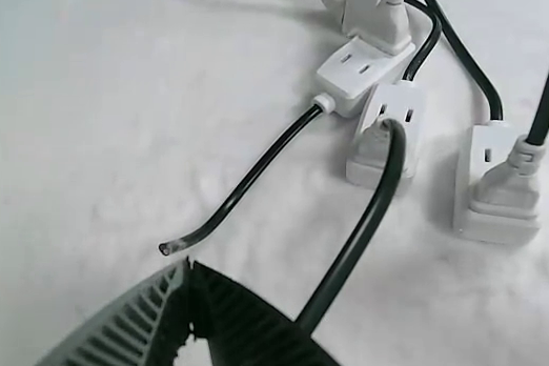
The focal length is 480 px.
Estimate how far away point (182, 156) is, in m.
0.230
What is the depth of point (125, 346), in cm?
9.2
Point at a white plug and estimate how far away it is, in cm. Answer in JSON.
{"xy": [496, 210], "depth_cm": 17.2}
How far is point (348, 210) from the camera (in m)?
0.203
